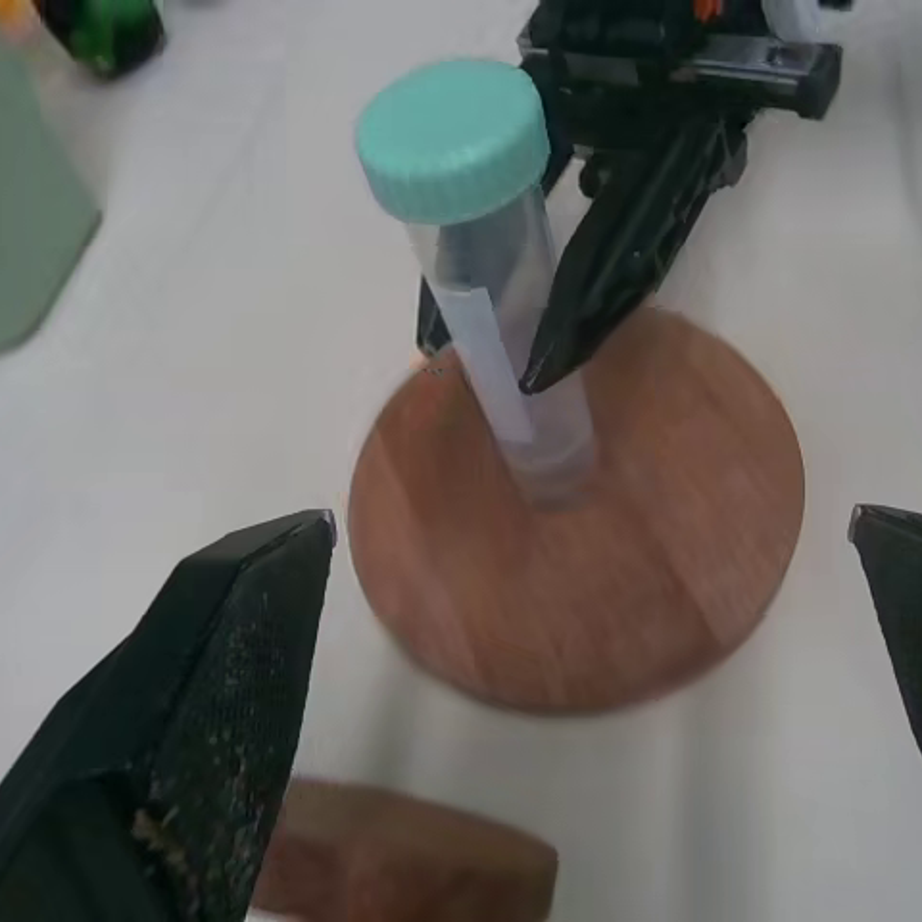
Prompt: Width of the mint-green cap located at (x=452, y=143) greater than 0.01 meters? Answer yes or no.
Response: yes

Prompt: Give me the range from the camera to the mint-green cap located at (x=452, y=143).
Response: ~12.6 centimeters

